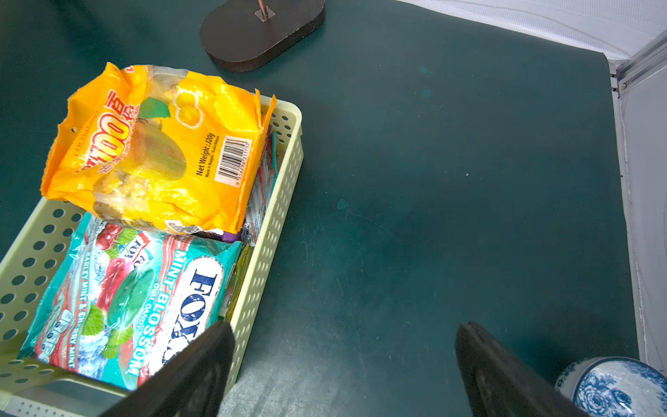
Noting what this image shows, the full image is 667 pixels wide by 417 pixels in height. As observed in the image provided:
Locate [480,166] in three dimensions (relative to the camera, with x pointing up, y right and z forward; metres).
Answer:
(0.050, 0.204, 0.343)

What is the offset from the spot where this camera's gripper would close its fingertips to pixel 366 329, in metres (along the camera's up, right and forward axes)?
(-0.086, 0.030, 0.178)

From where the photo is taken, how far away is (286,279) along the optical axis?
11.24 inches

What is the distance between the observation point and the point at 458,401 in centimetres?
25.5

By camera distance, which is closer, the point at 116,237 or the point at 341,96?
the point at 116,237

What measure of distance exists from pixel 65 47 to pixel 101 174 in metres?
0.366

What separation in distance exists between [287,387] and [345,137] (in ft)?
0.988

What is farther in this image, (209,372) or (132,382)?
(132,382)

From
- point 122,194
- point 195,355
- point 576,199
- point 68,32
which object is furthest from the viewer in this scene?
point 68,32

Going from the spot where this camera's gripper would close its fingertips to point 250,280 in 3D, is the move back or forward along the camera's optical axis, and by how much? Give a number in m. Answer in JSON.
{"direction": "forward", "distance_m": 0.112}

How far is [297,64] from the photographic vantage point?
0.386 metres

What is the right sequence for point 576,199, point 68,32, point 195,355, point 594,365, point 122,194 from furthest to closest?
point 68,32 > point 576,199 > point 594,365 > point 122,194 > point 195,355

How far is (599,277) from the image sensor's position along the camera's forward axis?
0.303m

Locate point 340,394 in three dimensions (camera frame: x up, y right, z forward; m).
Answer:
(-0.192, 0.000, 0.253)

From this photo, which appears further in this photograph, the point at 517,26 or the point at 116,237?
the point at 517,26

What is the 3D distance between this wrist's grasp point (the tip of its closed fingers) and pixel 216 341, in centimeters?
4.7

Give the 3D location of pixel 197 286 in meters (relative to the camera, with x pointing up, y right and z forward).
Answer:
(-0.071, -0.131, 0.213)

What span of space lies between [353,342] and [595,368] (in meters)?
0.236

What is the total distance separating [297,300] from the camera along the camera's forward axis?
279 mm

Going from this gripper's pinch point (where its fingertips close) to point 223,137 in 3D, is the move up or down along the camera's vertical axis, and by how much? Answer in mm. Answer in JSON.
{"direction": "up", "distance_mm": 106}

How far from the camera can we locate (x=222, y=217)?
0.670 feet

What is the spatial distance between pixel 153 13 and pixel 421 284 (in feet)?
1.969

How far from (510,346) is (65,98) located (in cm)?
68.4

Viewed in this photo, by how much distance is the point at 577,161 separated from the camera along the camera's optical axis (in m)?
0.354

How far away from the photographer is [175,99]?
21.2 cm

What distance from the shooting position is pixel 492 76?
395 millimetres

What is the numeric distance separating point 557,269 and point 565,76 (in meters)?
0.319
